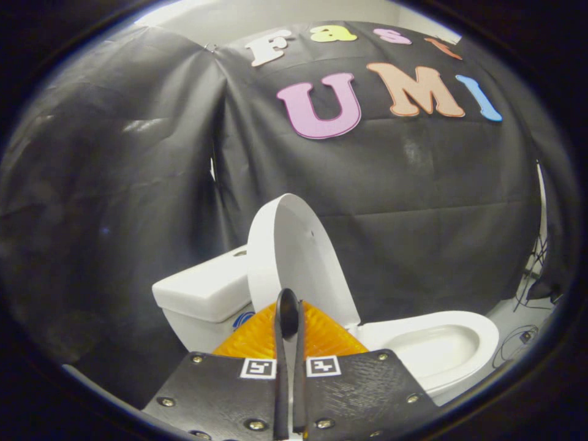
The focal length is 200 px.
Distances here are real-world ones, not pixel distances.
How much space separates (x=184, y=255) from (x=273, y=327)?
18.34 inches

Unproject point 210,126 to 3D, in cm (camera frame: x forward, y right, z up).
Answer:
(60.1, -29.5, 38.9)

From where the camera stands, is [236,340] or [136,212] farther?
[136,212]

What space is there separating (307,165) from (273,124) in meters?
0.258

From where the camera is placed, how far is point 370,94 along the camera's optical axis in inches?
22.69

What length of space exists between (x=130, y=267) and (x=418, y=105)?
1091 mm

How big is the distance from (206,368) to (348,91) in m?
0.878

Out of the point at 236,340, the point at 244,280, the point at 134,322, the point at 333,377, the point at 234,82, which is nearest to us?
the point at 333,377

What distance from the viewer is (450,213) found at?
56.0cm

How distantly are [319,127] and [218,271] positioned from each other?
68.6cm

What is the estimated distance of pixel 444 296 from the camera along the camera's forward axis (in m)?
0.577

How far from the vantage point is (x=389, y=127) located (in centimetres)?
59.5

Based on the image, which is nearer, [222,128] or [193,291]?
[193,291]

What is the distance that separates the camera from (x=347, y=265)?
2.341 ft

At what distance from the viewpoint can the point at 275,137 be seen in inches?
29.24

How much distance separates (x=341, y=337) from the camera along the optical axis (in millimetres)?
89

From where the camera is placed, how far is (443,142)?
1.740ft

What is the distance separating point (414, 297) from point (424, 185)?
1.604 feet

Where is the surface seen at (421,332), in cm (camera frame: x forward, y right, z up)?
(35.1, 32.5, -31.9)

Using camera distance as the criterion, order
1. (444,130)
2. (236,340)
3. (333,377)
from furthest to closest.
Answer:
(444,130) > (236,340) > (333,377)

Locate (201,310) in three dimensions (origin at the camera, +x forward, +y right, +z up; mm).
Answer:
(154, -86, -95)

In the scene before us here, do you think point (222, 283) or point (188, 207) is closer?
point (222, 283)

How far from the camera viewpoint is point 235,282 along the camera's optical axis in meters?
0.187
